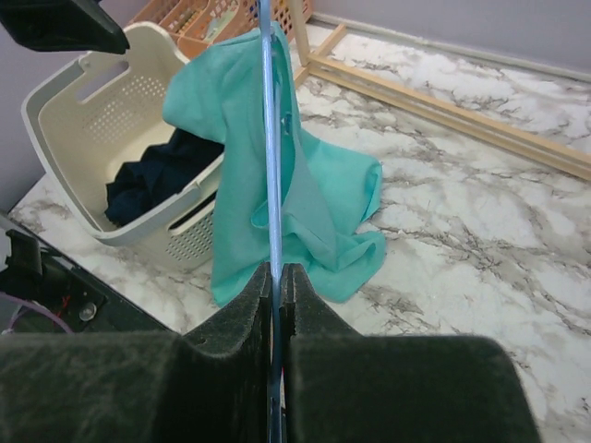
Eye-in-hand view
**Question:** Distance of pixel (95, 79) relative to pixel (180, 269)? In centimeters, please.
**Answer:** 39.4 cm.

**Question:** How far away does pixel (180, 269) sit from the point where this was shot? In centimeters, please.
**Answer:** 58.2 cm.

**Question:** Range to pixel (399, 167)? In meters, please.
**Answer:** 0.628 m.

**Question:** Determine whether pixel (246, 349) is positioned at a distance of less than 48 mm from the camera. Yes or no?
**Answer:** No.

